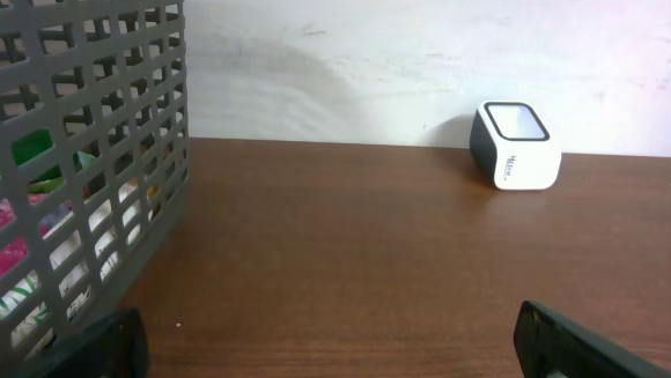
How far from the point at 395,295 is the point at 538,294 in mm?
133

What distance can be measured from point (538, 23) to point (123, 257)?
0.59 metres

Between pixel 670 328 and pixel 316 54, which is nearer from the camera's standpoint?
pixel 670 328

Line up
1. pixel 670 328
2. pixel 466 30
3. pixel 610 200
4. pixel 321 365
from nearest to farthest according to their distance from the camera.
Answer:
pixel 321 365
pixel 670 328
pixel 610 200
pixel 466 30

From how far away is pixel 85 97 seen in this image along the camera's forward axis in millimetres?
214

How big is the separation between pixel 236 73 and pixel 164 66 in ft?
0.90

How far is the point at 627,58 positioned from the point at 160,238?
68.0 cm

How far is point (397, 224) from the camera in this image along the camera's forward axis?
43.0 cm

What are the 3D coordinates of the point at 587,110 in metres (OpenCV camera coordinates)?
(0.401, -0.126, 0.597)

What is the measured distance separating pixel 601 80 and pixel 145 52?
0.63 metres

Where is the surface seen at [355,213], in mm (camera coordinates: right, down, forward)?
(24, 29, 445)

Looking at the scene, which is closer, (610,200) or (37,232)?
(37,232)

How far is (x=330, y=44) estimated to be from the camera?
0.56m

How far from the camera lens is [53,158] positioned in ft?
0.63

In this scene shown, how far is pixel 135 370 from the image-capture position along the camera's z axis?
90 millimetres

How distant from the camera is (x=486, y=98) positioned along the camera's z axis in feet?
1.94

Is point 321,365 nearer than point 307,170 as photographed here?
Yes

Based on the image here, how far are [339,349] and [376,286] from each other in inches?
3.03

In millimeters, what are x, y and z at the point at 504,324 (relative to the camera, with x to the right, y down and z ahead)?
(141, 113, 311)

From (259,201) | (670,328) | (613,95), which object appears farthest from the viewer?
(613,95)

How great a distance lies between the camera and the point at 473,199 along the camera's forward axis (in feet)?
1.59

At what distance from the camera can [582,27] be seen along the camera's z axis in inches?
21.14

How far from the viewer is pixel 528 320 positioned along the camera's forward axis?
0.09 metres
